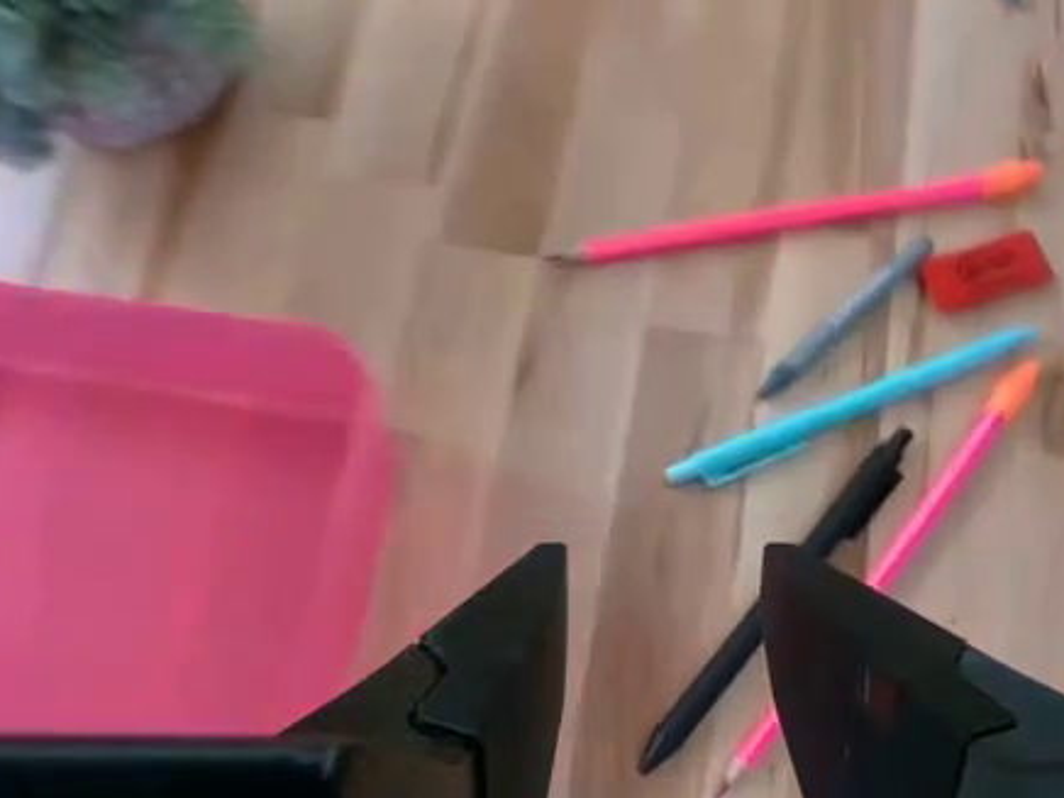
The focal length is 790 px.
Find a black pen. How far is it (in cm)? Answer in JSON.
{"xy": [857, 501], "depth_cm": 27.1}
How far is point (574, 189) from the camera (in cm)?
30.4
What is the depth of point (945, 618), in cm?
26.4
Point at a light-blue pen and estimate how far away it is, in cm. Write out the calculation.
Position in the image: (777, 440)
Opposite edges: (674, 483), (1035, 335)
Apparent size = sqrt((1035 - 674)^2 + (483 - 335)^2) = 390 px
Physical size ≈ 14.4 cm
Distance from the camera = focal length * physical size / apparent size = 790 * 14.4 / 390 = 29.2 cm
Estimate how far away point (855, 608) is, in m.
0.084
